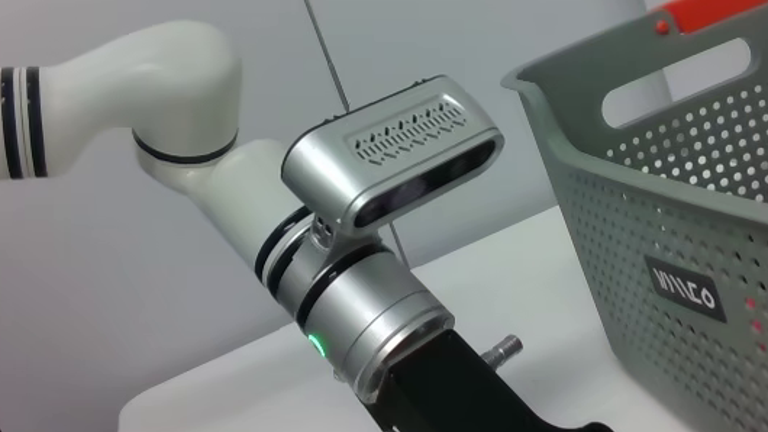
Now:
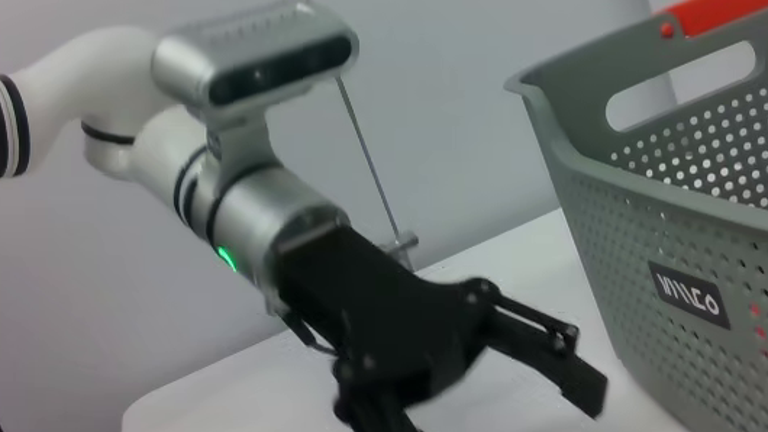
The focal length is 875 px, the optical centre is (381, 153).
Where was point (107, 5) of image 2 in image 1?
[105, 2]
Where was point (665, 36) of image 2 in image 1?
[661, 33]
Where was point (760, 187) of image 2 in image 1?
[755, 184]
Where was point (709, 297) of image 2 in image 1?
[705, 291]
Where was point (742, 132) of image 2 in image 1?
[737, 129]
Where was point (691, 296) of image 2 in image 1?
[688, 290]
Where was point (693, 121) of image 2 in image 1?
[688, 117]
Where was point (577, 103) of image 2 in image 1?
[573, 100]
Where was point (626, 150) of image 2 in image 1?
[622, 146]
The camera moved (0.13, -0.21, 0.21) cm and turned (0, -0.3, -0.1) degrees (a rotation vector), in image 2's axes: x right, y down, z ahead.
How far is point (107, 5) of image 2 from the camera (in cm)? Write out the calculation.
Match in image 1: (105, 2)
Lens distortion: small
Corrected for the turn = (105, 2) rotated by (0, 0.3, 0.1) degrees = (110, 2)
Disparity in x = 110 − 107 = 3 px, too small to triangulate
Depth by eye ≈ 71.6 cm
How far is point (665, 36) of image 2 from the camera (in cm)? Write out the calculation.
Match in image 1: (661, 33)
Lens distortion: small
Corrected for the turn = (661, 33) rotated by (0, 0.3, 0.1) degrees = (666, 33)
Disparity in y = 33 − 36 = -3 px, too small to triangulate
Depth by eye ≈ 54.6 cm
